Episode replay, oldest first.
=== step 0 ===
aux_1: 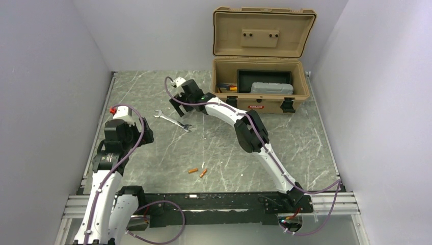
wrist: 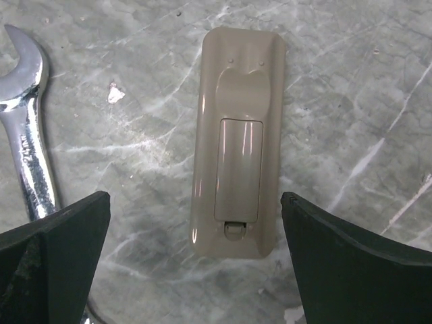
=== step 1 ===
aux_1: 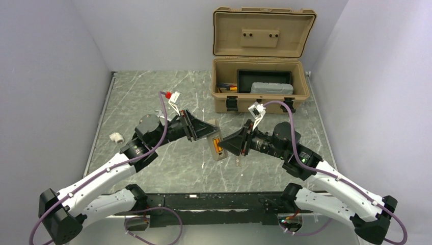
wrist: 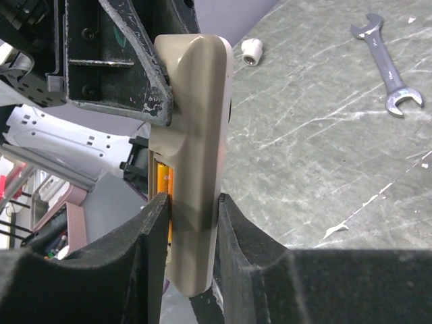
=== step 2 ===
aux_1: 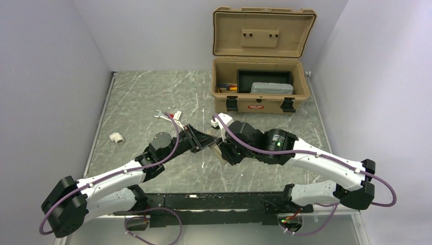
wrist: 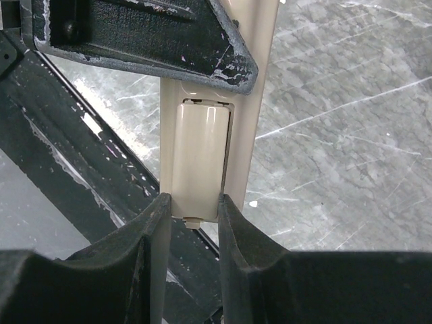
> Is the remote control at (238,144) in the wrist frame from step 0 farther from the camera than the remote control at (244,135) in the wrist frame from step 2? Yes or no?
Yes.
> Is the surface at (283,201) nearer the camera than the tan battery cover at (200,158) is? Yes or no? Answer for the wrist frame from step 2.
No.
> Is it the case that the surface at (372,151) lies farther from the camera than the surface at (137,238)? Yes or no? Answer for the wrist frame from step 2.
Yes.
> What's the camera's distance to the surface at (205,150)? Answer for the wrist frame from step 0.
Roughly 176 mm.
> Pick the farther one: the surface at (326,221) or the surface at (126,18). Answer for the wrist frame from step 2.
The surface at (326,221).
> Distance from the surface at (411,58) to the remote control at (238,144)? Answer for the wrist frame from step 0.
Roughly 129 mm.
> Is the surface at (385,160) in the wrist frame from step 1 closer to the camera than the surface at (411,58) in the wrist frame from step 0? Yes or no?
No.
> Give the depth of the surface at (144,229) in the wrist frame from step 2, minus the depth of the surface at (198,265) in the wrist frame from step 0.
-88 mm.
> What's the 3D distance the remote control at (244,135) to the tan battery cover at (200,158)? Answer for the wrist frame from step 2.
Roughly 25 mm.
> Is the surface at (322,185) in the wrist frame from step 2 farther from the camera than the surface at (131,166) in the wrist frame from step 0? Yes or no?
Yes.
